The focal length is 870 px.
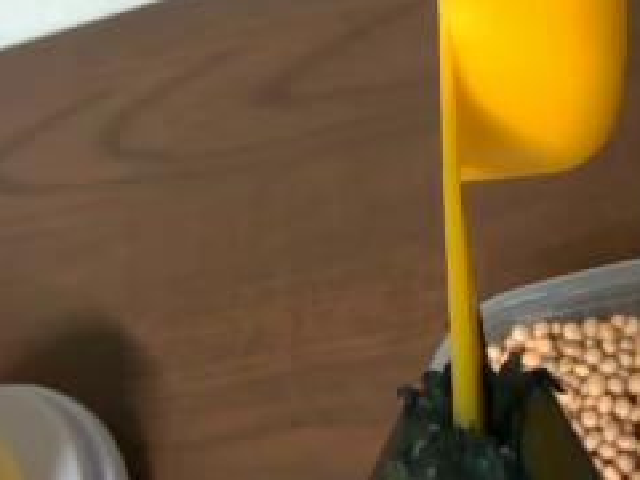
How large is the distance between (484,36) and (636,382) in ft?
0.680

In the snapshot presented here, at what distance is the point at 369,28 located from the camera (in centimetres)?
49.2

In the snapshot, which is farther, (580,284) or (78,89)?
(78,89)

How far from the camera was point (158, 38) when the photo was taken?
562mm

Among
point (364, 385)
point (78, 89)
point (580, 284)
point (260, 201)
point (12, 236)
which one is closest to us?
point (580, 284)

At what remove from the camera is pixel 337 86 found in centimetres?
48.1

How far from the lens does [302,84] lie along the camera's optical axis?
19.40 inches

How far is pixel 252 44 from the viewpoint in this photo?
52.5cm

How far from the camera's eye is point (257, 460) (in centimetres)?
39.7

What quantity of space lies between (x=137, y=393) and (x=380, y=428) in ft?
0.419

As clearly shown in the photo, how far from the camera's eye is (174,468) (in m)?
0.414

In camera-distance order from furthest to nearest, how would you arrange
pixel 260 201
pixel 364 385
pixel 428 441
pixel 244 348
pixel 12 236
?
1. pixel 12 236
2. pixel 260 201
3. pixel 244 348
4. pixel 364 385
5. pixel 428 441

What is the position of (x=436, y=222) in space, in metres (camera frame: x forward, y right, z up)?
(0.414, 0.056, 0.008)

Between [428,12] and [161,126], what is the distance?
0.557ft

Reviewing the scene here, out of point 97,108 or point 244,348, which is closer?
point 244,348

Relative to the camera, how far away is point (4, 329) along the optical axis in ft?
1.629

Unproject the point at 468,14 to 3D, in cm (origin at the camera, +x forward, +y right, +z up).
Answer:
(11.3, 2.0, 3.0)

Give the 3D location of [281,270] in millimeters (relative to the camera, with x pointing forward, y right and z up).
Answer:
(439, -17, -14)

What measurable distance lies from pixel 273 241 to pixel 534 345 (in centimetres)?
18.4

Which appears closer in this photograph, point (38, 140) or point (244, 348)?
point (244, 348)

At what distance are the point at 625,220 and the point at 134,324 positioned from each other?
24.8 cm

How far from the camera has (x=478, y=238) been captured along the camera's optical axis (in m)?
0.400
